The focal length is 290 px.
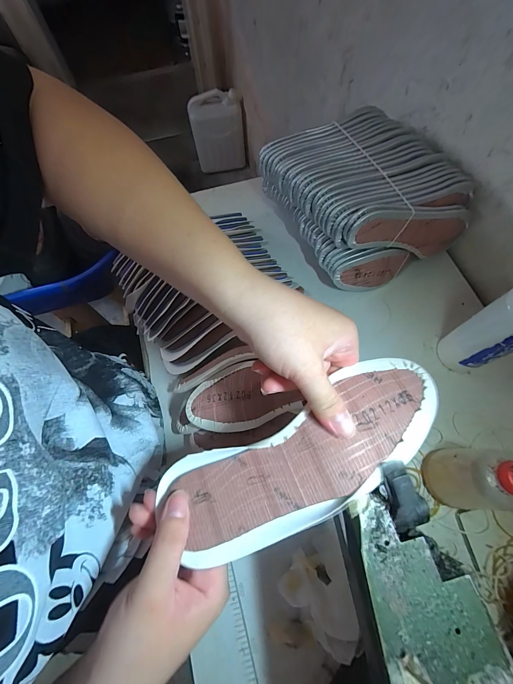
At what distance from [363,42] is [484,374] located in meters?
0.625

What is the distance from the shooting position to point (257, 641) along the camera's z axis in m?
0.310

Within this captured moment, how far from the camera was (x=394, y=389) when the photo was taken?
0.222 m

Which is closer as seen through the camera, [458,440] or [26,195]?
[458,440]

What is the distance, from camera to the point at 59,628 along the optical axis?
19.6 centimetres

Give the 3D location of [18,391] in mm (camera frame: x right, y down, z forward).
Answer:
(-150, 31, 181)

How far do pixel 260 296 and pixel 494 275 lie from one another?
1.336 feet

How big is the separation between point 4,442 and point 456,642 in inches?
11.26

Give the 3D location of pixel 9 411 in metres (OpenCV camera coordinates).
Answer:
(-0.149, 0.042, 0.172)

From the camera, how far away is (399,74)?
0.462 metres

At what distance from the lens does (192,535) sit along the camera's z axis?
0.674 feet

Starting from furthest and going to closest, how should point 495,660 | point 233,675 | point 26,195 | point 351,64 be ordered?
point 351,64 > point 26,195 > point 233,675 > point 495,660

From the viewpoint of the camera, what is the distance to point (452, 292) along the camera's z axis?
0.444 meters

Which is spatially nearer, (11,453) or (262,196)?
(11,453)

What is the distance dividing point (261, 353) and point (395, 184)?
1.065ft

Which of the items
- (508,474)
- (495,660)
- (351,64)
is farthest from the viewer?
(351,64)

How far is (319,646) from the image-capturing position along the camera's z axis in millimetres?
303

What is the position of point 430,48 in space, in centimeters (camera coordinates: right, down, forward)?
(24.1, -40.6, 39.7)

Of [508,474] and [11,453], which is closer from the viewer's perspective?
[11,453]

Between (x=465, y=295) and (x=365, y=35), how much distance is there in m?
0.507

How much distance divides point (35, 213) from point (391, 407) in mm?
583

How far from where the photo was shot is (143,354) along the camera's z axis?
44.0cm

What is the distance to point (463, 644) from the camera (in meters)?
0.164
